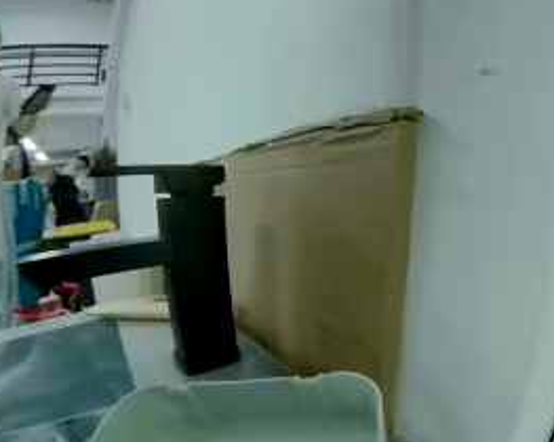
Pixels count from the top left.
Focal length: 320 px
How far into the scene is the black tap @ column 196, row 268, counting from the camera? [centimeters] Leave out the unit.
27.6
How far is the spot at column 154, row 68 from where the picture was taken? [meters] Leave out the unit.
1.117
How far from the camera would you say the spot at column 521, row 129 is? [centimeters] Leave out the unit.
12.7
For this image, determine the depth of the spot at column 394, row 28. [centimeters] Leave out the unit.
23.3
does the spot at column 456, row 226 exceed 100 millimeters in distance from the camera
yes
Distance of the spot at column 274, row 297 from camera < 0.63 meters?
yes
